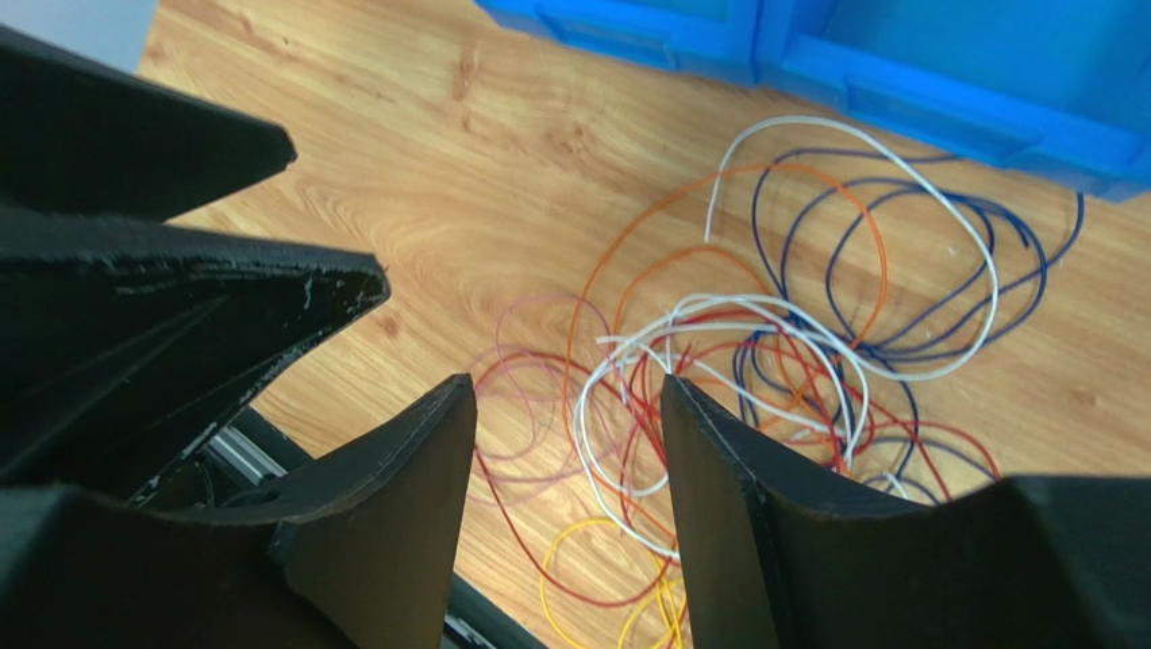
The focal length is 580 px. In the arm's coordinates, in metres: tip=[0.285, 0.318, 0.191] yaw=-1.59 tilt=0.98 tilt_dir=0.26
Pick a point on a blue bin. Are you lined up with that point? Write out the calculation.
Blue bin: pixel (1008, 66)
Spot straight below the gripper: (695, 366)
Error right in the picture ≈ 0.142 m
Error up in the picture ≈ 0.136 m
Picture right, in the arm's axes = (cos(yaw), sin(yaw)) = (cos(-1.59), sin(-1.59)) = (-0.019, -1.000)
Picture up, in the arm's axes = (-sin(yaw), cos(yaw)) = (1.000, -0.019)
Move = error right × picture right + error up × picture up = 0.142 × (-0.019, -1.000) + 0.136 × (1.000, -0.019) = (0.133, -0.145) m
Goal = tip + move = (0.285, 0.318) + (0.133, -0.145) = (0.418, 0.173) m
Distance to move = √(0.133² + (-0.145)²) = 0.197 m
Lined up (within 0.02 m)? 0.197 ≥ 0.02, so no
